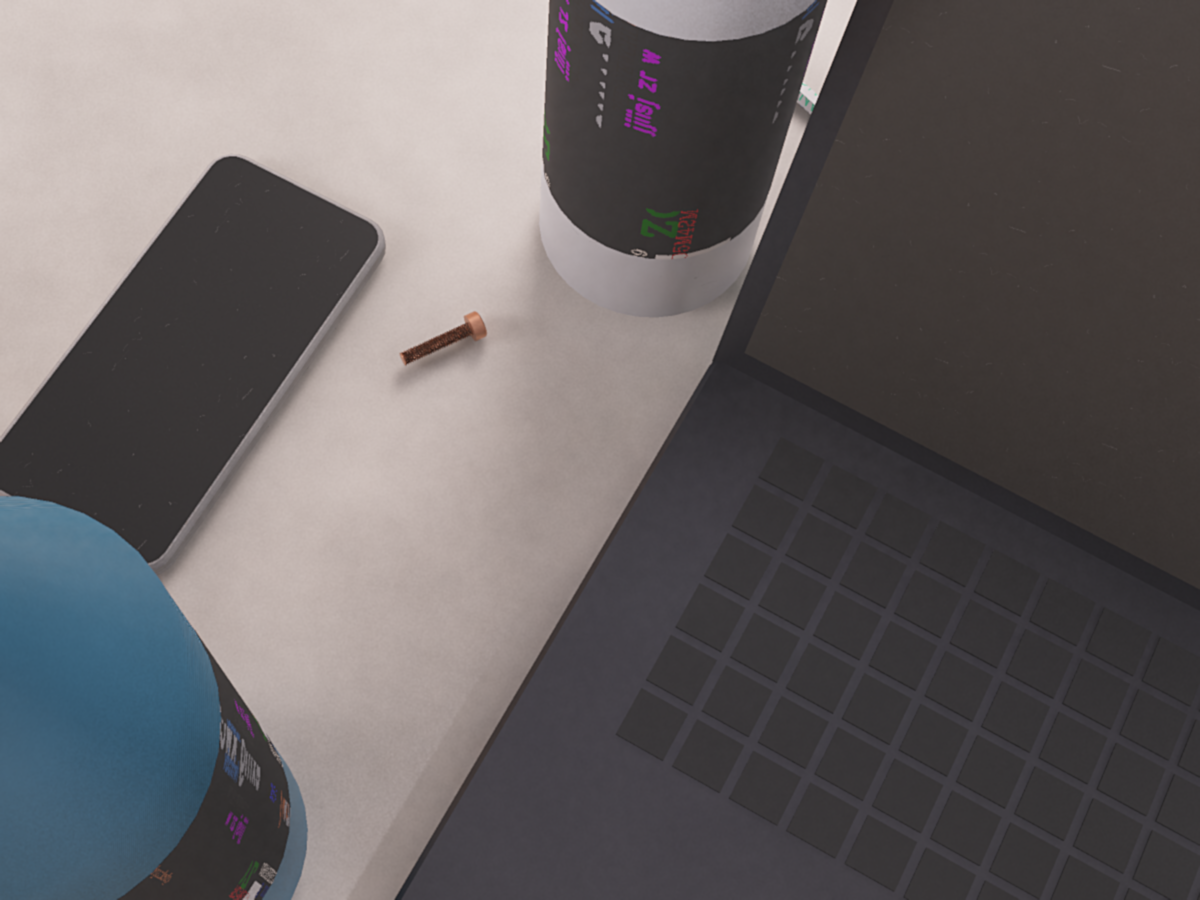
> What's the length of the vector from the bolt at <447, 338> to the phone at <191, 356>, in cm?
8.3 cm.
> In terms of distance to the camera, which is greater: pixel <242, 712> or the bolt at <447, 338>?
The bolt at <447, 338>.
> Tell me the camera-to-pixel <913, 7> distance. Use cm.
38.4 cm.
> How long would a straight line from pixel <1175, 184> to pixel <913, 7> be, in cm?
8.0 cm.
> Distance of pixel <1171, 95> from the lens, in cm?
36.8 cm.
